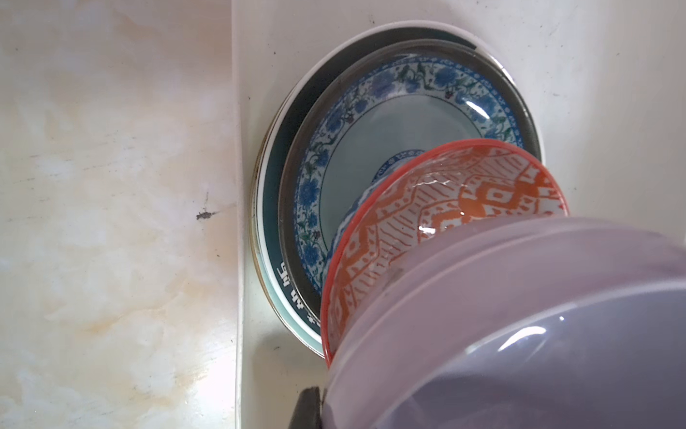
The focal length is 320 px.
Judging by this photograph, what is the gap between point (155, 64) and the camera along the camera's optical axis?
168mm

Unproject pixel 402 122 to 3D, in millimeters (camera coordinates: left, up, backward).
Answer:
(-32, 46, -177)

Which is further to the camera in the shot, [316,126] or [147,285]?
[147,285]

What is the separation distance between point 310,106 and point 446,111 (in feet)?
0.250

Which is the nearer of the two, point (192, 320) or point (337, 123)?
point (337, 123)

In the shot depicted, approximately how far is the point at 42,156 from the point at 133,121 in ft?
0.155

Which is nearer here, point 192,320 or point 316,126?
point 316,126

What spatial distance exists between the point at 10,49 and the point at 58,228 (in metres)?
0.083

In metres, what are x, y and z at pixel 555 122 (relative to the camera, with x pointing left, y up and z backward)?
(-0.155, 0.063, -0.250)

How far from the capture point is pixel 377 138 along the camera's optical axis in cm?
17.4

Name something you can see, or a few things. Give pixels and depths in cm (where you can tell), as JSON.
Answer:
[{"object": "red-patterned bowl", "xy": [436, 198]}, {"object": "mint-green flowered plate", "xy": [360, 147], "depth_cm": 17.2}]

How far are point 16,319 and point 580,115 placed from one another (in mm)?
389

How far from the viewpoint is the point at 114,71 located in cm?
16.3

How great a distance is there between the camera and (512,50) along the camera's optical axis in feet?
0.749

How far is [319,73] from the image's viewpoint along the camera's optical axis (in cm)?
16.3

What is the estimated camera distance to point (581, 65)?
0.249 meters

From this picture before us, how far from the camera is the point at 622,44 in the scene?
25.8 cm

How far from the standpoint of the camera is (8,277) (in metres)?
0.162
